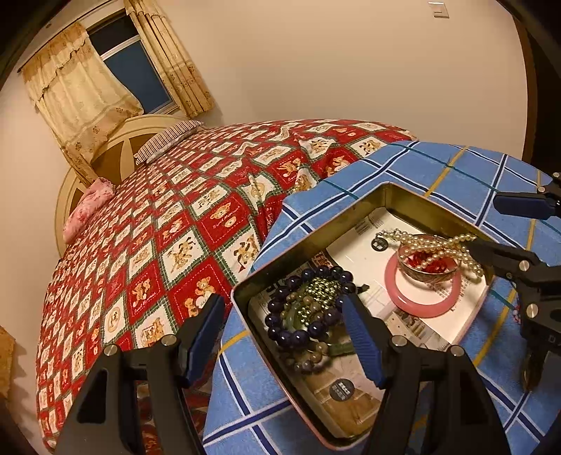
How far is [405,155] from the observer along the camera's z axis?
280mm

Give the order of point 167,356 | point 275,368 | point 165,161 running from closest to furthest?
point 167,356, point 275,368, point 165,161

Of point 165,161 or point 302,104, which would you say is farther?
point 302,104

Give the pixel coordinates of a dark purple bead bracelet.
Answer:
[291,336]

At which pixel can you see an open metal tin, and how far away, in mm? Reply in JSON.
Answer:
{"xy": [386, 187], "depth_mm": 212}

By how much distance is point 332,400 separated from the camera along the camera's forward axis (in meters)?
0.12

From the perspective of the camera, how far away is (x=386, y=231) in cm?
21.7

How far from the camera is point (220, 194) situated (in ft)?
1.33

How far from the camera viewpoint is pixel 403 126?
1074 millimetres

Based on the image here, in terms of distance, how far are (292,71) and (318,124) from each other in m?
1.30

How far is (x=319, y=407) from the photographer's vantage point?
121 mm

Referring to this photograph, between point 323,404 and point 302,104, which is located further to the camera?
point 302,104

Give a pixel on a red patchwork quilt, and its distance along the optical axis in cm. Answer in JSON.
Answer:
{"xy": [175, 245], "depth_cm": 34.6}

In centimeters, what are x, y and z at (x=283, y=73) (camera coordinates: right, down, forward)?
(0.9, -141.8, 141.7)

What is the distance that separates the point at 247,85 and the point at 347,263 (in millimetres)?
2387

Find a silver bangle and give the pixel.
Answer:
[428,270]

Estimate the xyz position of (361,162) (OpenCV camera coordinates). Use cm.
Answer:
(12.2, -12.3, 30.3)

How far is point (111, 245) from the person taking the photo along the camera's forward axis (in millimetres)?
547

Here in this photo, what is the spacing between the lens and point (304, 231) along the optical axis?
0.24 meters

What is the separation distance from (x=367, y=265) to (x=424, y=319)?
7.8 cm

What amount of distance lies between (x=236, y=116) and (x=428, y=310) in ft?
8.02
